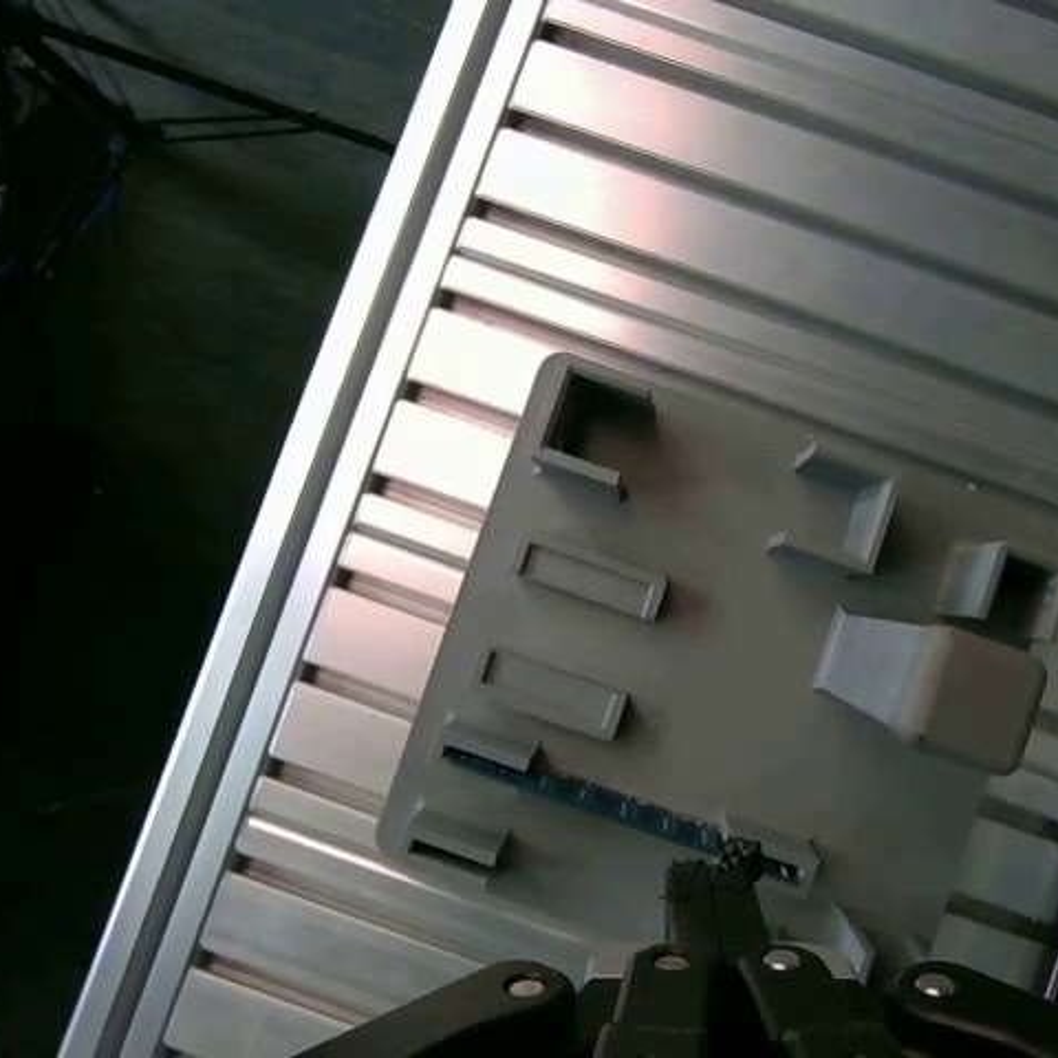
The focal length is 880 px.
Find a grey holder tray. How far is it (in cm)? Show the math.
Pixel: (622, 715)
Edge pixels: (462, 591), (983, 777)
Size in pixels = √((983 − 462)² + (777 − 591)²) = 553 px
Actual size ≈ 21.5 cm
Depth = focal length × actual size / size in pixels = 880 × 21.5 / 553 = 34.2 cm
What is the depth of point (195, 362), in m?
1.196
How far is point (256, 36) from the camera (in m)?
1.229
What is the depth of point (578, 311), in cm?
35.3
